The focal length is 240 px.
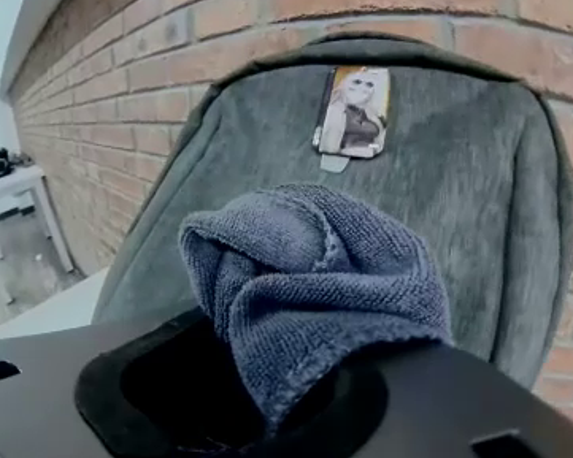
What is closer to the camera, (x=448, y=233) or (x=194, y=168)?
(x=448, y=233)

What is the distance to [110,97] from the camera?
1.243 feet

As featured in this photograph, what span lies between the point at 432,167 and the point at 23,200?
348.4cm

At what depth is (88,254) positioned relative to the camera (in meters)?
0.963

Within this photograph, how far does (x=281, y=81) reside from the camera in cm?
17.2

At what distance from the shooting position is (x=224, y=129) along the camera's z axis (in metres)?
0.181

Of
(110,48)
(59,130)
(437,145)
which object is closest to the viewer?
(437,145)

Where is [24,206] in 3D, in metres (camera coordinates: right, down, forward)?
(-2.993, -0.107, 1.795)

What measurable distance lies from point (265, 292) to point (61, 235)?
1.834 m

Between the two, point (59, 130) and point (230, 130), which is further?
point (59, 130)

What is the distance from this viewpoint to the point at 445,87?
0.125 meters

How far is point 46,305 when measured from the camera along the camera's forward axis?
32.3 cm

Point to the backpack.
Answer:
(481, 208)

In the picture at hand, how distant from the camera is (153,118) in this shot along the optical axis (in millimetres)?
343

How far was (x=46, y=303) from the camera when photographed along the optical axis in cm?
32.7

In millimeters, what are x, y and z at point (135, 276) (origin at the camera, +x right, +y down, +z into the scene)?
(-105, 38, 151)

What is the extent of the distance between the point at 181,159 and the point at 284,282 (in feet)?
0.516

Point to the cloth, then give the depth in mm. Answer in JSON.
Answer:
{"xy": [307, 289], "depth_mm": 85}

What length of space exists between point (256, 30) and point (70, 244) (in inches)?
66.46
